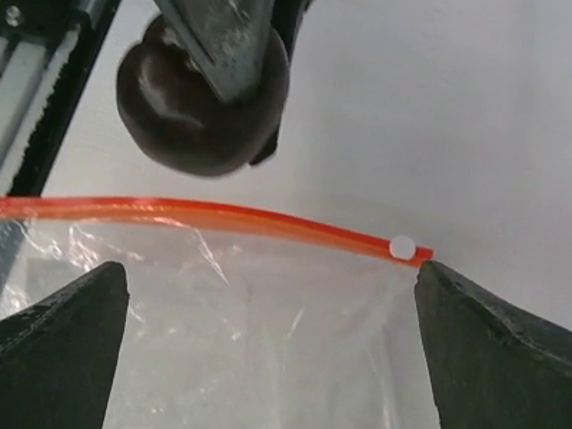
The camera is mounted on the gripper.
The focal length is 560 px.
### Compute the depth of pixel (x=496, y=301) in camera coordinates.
11.5 cm.

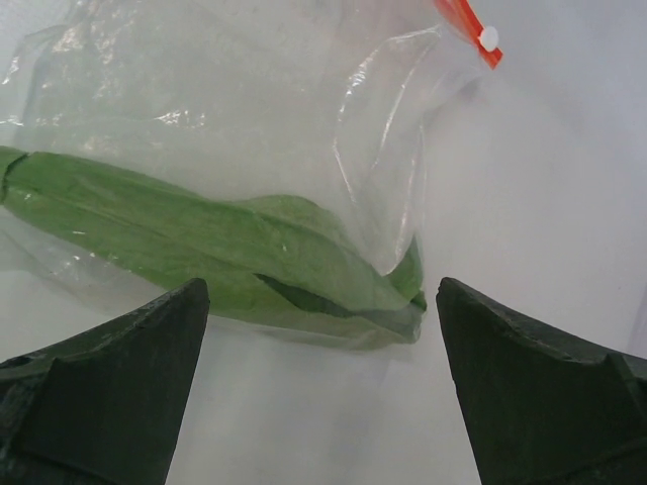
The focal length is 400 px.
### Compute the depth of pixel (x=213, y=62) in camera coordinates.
22.4 cm.

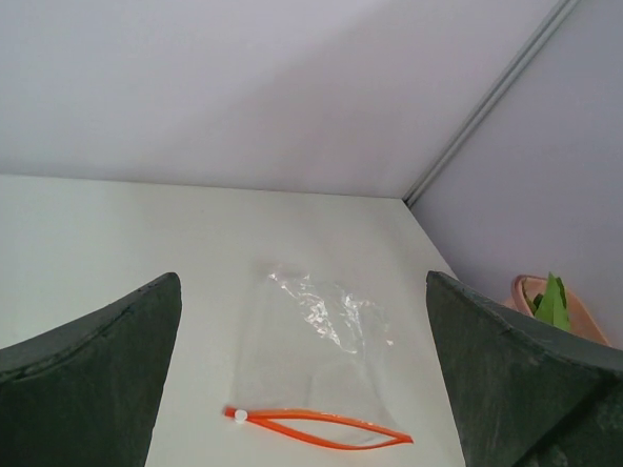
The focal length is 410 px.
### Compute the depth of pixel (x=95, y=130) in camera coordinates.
64.1 cm.

